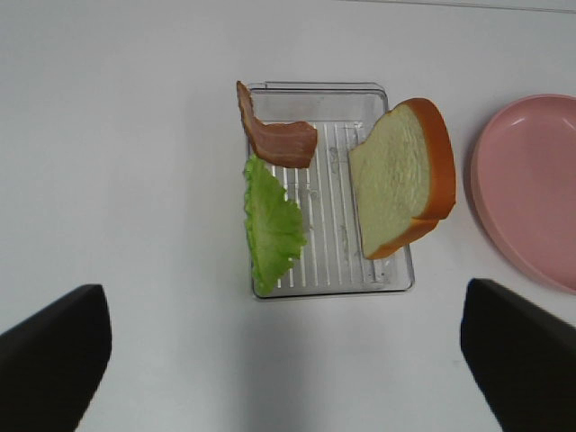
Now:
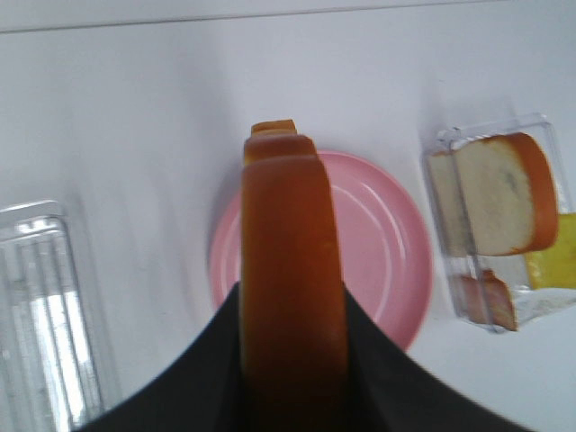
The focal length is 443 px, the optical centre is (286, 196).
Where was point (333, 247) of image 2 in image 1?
moved
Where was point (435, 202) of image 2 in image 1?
out of view
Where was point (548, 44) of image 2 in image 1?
out of view
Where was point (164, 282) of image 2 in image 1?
hidden
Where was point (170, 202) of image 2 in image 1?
hidden
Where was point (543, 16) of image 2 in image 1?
out of view
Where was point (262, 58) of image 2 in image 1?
[510, 36]
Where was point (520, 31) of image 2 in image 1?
out of view
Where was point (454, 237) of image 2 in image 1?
out of view
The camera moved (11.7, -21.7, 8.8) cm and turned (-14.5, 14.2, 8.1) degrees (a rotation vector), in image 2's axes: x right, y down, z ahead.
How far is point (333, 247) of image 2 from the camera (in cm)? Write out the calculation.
In image 1: it moved, so can't triangulate
Estimated depth ~ 8.0 cm
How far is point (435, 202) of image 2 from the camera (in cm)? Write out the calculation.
In image 1: out of view, so can't triangulate
Estimated depth ~ 45.6 cm
